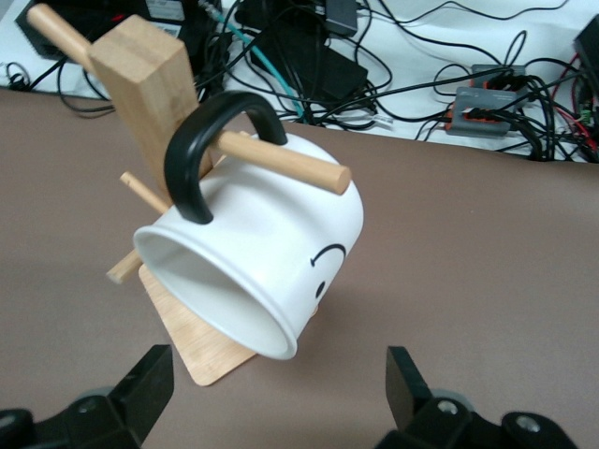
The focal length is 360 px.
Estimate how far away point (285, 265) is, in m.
0.154
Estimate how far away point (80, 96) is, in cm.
53.8
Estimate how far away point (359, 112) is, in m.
0.571
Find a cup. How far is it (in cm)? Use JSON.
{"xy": [250, 247], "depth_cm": 14.9}
